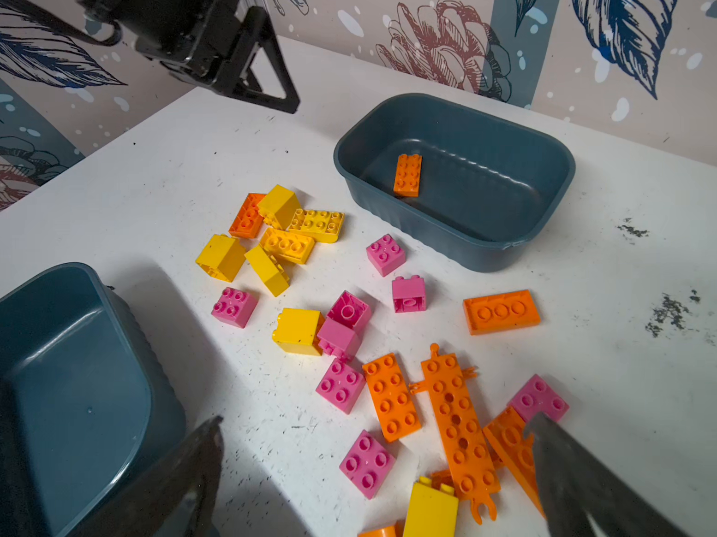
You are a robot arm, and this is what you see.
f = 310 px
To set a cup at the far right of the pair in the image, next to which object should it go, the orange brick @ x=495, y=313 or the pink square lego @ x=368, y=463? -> the orange brick
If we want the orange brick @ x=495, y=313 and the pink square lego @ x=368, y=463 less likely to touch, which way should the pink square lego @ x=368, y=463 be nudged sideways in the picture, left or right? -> left
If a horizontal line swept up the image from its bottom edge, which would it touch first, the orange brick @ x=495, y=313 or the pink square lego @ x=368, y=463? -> the pink square lego
